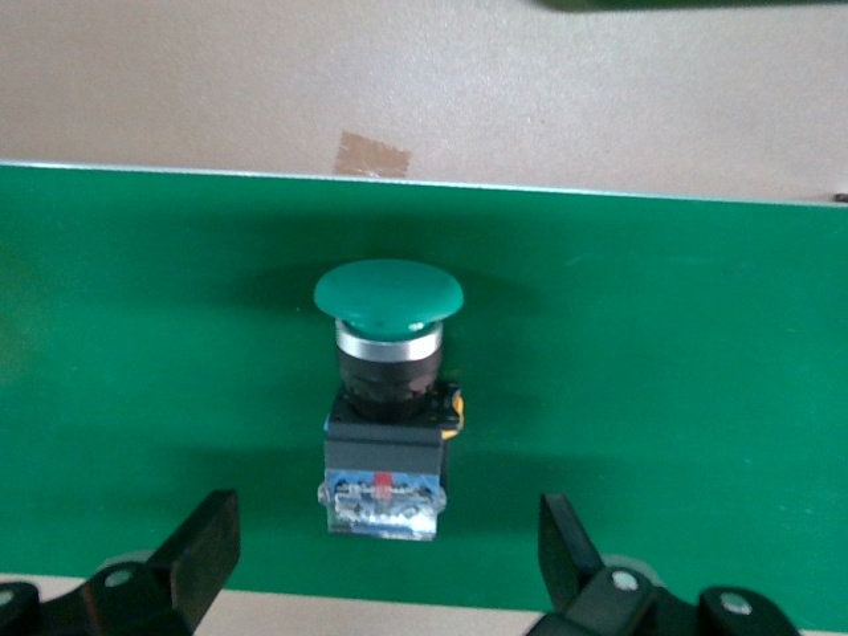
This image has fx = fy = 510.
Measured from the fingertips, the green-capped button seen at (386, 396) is 0.049m away.
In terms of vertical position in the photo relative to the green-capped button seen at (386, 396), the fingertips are further down.
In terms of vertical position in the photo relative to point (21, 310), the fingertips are further down.
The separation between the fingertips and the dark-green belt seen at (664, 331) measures 0.100m.
